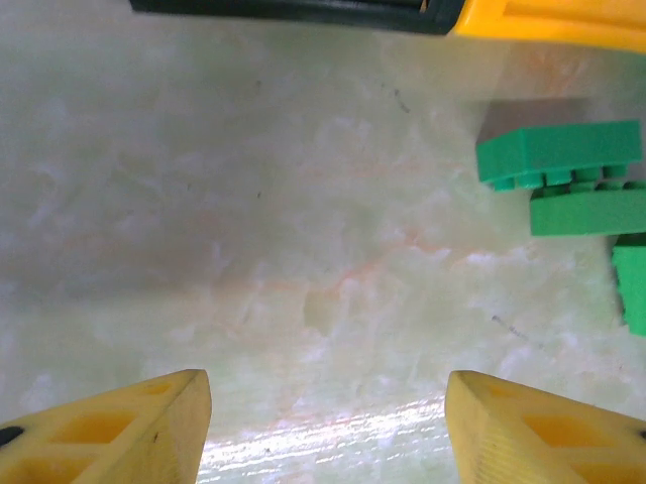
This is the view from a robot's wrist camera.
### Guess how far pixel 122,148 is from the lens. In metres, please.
0.156 metres.

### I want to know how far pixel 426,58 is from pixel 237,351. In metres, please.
0.159 metres.

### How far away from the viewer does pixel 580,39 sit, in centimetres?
17.2 centimetres.

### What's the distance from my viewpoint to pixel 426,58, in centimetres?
18.7 centimetres.

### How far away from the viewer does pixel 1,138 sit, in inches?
5.8 inches.

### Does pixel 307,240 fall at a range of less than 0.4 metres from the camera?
Yes.

